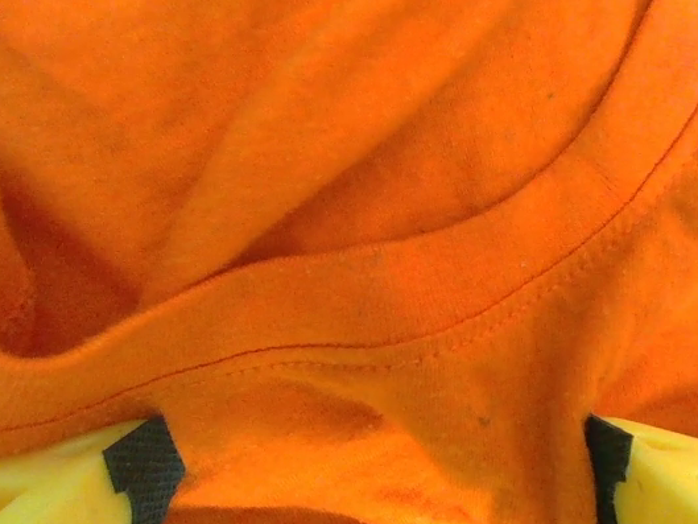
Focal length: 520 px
How long would a straight line from pixel (515,226) to pixel (139,498) be, in metres? A rough figure will do. Use a full sentence.
In the real scene, pixel (515,226) and pixel (139,498) are separated by 0.08 metres, point to point.
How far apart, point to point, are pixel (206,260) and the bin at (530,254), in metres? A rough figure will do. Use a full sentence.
I don't see any bin in this image.
Give a pixel on the collar, and its distance along the optical axis in metres.
(371,293), 0.10 metres
Depth of pixel (283,502) from the viewer, in metres? A rough figure will do. Use a full sentence.
Pixel (283,502) sits 0.10 metres from the camera.
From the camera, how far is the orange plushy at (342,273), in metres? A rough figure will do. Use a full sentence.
The camera can't see the orange plushy from here.
